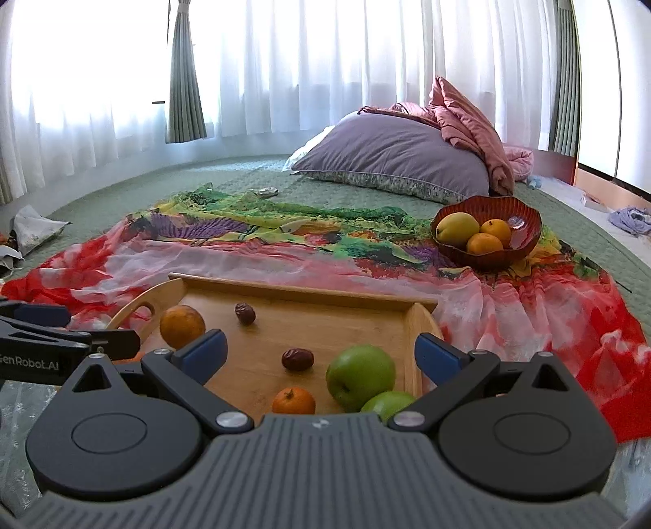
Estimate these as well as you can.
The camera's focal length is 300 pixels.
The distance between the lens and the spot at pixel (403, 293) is 0.404 meters.
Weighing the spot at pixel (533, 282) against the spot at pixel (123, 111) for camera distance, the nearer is the spot at pixel (533, 282).
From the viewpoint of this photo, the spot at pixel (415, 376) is 0.261 meters away.
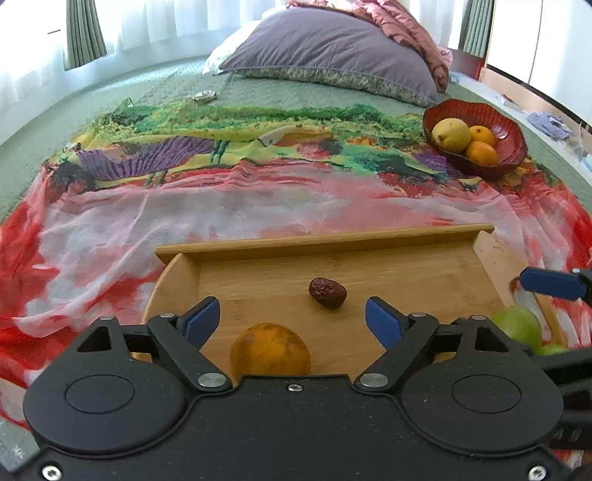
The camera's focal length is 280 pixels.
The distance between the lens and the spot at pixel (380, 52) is 0.642 meters.
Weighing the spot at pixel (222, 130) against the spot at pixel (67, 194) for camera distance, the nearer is the spot at pixel (67, 194).
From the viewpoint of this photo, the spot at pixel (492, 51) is 0.999 meters away.
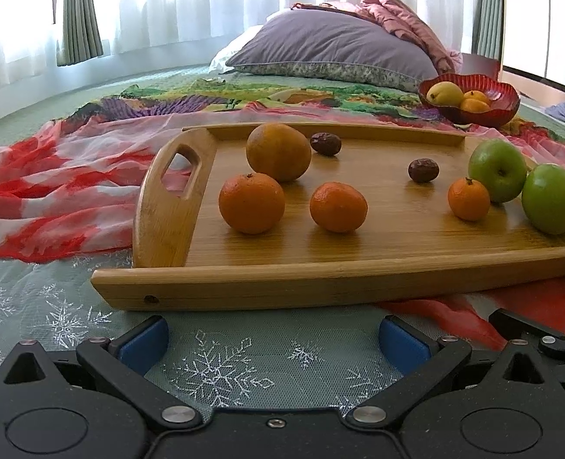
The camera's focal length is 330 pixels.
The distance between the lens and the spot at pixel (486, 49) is 1.324 meters.
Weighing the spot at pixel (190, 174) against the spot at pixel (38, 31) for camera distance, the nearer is the spot at pixel (190, 174).
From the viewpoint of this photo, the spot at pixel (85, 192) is 0.226 meters away.
